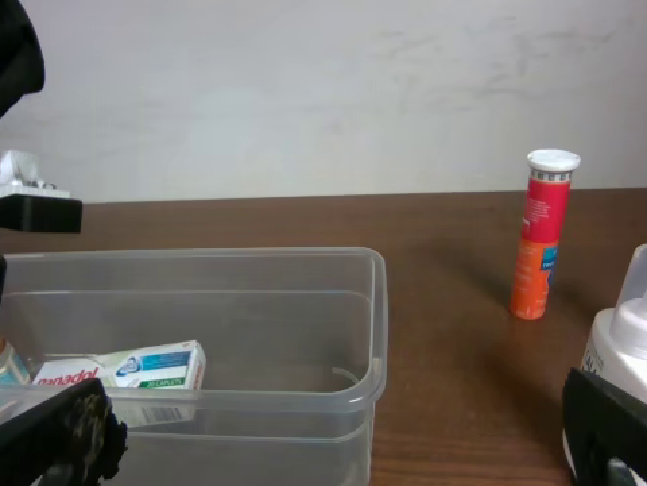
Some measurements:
If the jaws kept going straight ahead, would they pass within 1.9 in of the container near 282,309? Reply YES or NO.
Answer:
NO.
How far must you still advance to be level with the container near 282,309? Reply in plain English.
Answer:
Estimated 7.8 in.
